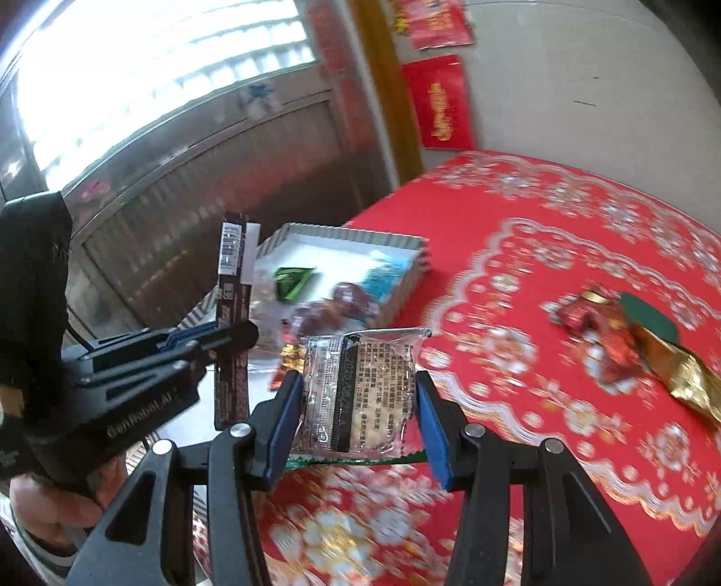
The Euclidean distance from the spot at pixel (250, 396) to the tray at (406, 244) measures 0.22 m.
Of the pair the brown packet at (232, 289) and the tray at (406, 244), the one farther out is the tray.
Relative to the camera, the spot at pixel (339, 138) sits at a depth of 0.58 m.
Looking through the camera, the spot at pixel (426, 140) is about 0.66 m away.
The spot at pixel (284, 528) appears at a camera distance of 0.15 m.
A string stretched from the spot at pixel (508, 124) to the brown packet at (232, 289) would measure 0.66 m.
